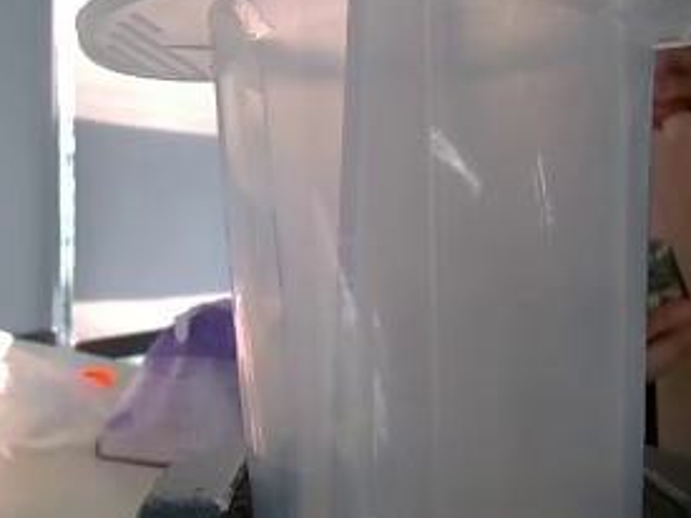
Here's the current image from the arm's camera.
ok so point (513,267) and point (79,479), which one is further away from the camera in this shot
Reply in plain English.
Given point (513,267) and point (79,479), the farther one from the lens is point (79,479).

Which is closest to the camera between point (36,463) and point (493,292)? Reply in plain English.
The nearer to the camera, of point (36,463) and point (493,292), is point (493,292).

i need the depth for point (415,157)
Reply in plain English.
The depth at point (415,157) is 77 mm.

